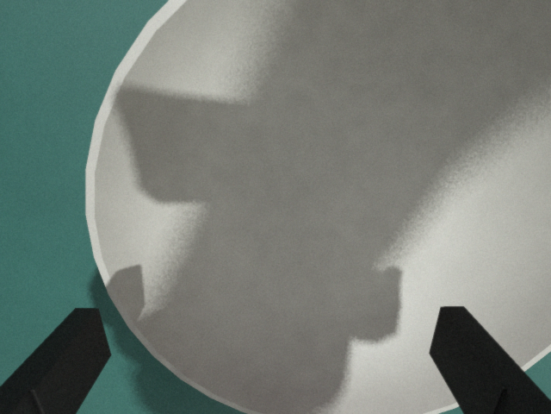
Looking at this photo, what's the depth of the bowl seen at (326, 194)? Answer in millimeters. Answer in JSON.

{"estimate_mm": 140}

Is the spot at (138, 254) nearer the camera than the spot at (277, 341), or is it the reverse? Answer in JSON.

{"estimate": "spot at (138, 254)"}

What's the depth of the spot at (373, 254) in this frame? Answer in millimeters. Answer in JSON.

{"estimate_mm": 151}

Need the closer of the spot at (12, 317) and the spot at (52, 75) to the camera. Answer in JSON.

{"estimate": "spot at (52, 75)"}

